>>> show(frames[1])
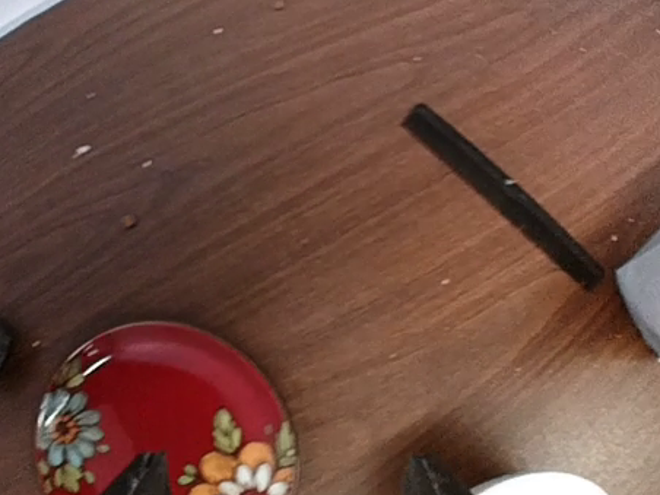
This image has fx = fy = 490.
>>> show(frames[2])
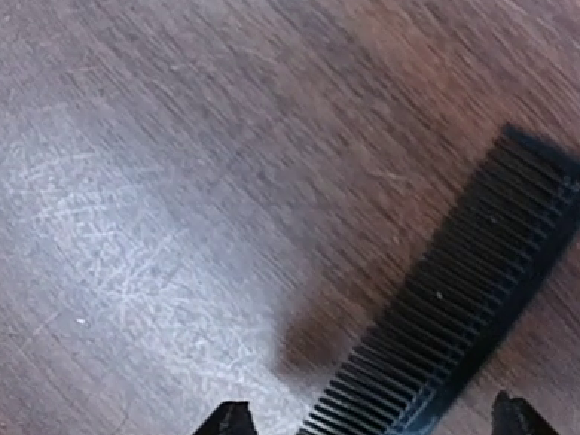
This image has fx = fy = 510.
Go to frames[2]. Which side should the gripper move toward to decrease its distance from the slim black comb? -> right
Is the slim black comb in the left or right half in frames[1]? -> right
